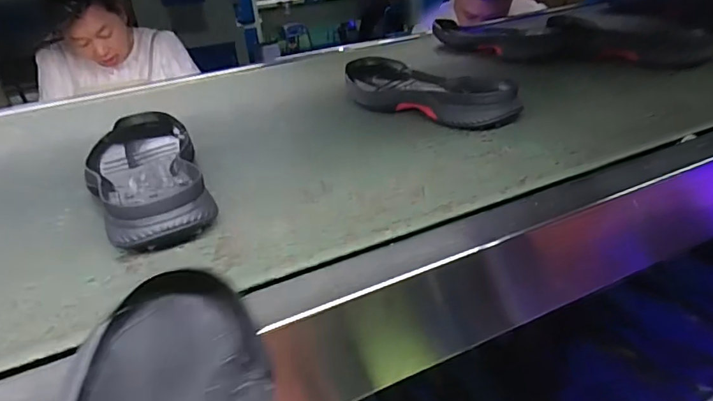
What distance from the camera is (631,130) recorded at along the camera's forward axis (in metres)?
0.551

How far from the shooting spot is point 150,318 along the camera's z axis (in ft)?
0.858

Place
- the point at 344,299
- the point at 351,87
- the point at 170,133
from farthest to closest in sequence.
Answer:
the point at 351,87 > the point at 170,133 > the point at 344,299

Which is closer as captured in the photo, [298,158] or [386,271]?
[386,271]

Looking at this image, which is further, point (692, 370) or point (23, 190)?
point (692, 370)

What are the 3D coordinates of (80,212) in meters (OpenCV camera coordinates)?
(-0.275, 0.012, 0.504)

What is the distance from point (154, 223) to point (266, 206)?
0.384 ft

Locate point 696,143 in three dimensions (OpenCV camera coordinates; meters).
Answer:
(0.337, -0.056, 0.500)

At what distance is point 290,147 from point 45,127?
438 millimetres

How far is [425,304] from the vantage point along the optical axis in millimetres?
791

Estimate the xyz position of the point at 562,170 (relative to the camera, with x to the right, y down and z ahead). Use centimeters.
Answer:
(19.6, -2.9, 48.1)

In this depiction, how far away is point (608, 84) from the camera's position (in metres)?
0.751

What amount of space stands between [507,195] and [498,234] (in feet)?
0.256

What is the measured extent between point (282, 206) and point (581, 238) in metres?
0.600

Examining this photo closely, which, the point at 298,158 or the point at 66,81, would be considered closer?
the point at 298,158

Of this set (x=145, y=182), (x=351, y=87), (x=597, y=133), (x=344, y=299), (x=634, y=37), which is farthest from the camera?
(x=634, y=37)

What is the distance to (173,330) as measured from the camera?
0.268 metres

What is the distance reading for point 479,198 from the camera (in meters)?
0.453

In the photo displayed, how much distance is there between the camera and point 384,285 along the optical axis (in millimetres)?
346

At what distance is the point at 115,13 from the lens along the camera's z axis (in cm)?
132.8

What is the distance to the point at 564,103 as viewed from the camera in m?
0.675

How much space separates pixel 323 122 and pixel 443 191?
275 mm

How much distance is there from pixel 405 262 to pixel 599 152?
0.895 feet
